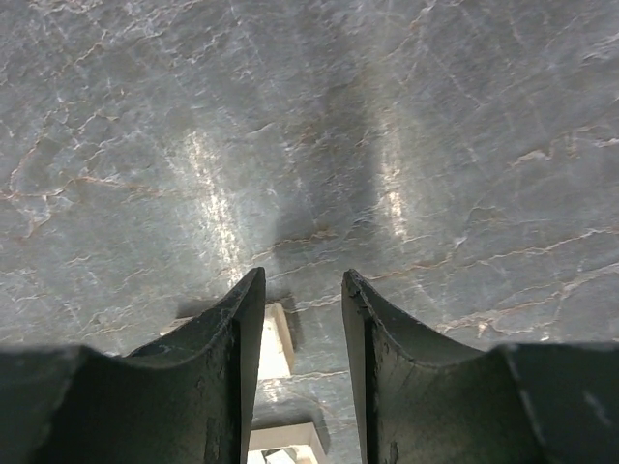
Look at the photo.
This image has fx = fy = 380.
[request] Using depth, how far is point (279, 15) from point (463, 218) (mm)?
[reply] about 107 millimetres
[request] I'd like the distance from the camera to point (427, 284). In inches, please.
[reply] about 6.7 inches
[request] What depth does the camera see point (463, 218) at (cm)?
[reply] about 15.8 centimetres
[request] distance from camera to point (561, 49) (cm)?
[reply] about 13.5 centimetres
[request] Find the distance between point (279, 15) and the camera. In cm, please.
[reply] about 13.6 centimetres
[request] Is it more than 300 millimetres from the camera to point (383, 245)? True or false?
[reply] false
